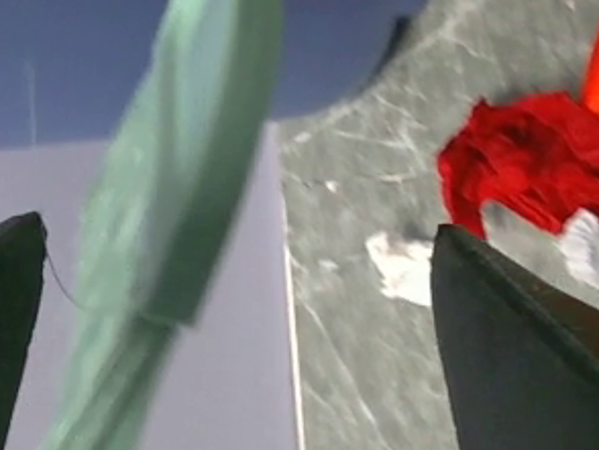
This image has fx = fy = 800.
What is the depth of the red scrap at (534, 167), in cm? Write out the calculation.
Actual size ≈ 6.0 cm
Edges: (527, 97), (541, 227)
Size in the image = sqrt((541 - 527)^2 + (227 - 97)^2) = 131 px
Distance = focal length * actual size / size in the image = 800 * 6.0 / 131 = 36.6 cm
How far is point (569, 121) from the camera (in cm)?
32.1
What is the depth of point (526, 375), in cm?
9.5
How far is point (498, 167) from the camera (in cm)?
34.3
